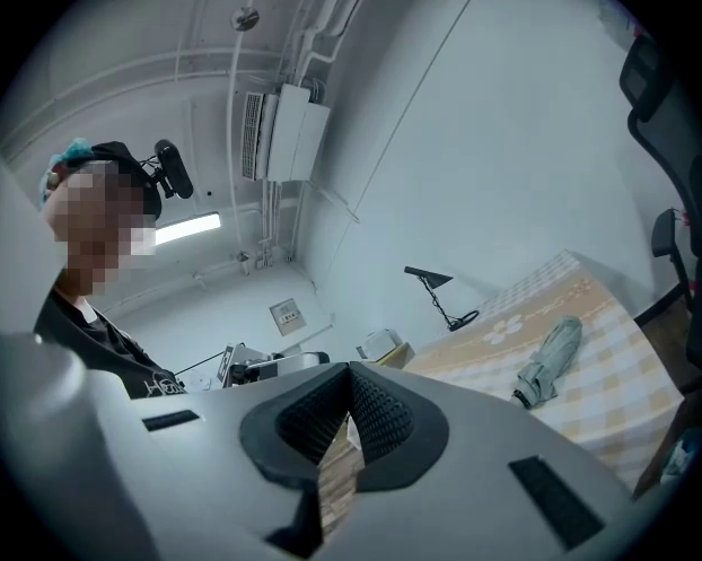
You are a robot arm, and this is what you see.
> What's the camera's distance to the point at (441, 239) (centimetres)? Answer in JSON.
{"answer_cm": 103.9}
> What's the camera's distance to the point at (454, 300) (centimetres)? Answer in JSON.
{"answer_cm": 109.8}
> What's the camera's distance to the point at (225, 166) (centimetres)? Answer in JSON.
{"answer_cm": 123.3}
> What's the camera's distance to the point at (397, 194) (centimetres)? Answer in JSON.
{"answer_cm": 115.0}
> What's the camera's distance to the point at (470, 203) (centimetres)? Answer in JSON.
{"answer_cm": 83.7}
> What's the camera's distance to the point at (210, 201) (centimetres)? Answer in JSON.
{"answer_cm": 136.3}
